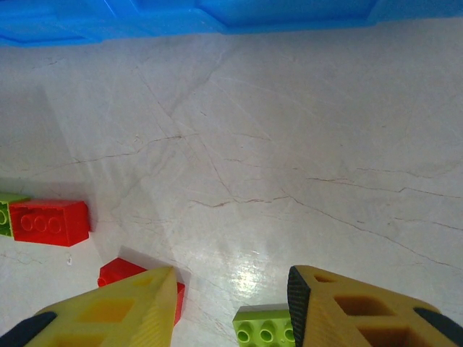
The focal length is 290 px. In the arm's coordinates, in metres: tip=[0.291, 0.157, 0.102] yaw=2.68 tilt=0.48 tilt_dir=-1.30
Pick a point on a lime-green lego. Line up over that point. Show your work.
Lime-green lego: pixel (264, 328)
Going straight down, the gripper lands at: (279, 214)
Offset right in the picture ~ -0.008 m
Offset up in the picture ~ -0.073 m
Picture right, in the arm's axes = (cos(yaw), sin(yaw)) = (cos(2.68), sin(2.68)) = (-0.895, 0.445)
Picture up, in the arm's axes = (-sin(yaw), cos(yaw)) = (-0.445, -0.895)
Move = offset right * picture right + offset up * picture up = -0.008 * (-0.895, 0.445) + (-0.073) * (-0.445, -0.895) = (0.040, 0.062) m
Goal = tip + move = (0.291, 0.157) + (0.040, 0.062) = (0.331, 0.219) m
Length of the move = sqrt(0.040**2 + 0.062**2) = 0.074 m
Lined up to begin with (within 0.02 m)? 0.074 >= 0.02, so no
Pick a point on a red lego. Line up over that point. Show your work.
Red lego: pixel (51, 222)
Going straight down, the gripper lands at: (279, 214)
Offset right in the picture ~ -0.175 m
Offset up in the picture ~ -0.014 m
Picture right, in the arm's axes = (cos(yaw), sin(yaw)) = (cos(2.68), sin(2.68)) = (-0.895, 0.445)
Picture up, in the arm's axes = (-sin(yaw), cos(yaw)) = (-0.445, -0.895)
Move = offset right * picture right + offset up * picture up = -0.175 * (-0.895, 0.445) + (-0.014) * (-0.445, -0.895) = (0.163, -0.065) m
Goal = tip + move = (0.291, 0.157) + (0.163, -0.065) = (0.454, 0.092) m
Length of the move = sqrt(0.163**2 + (-0.065)**2) = 0.175 m
Lined up to begin with (within 0.02 m)? 0.175 >= 0.02, so no
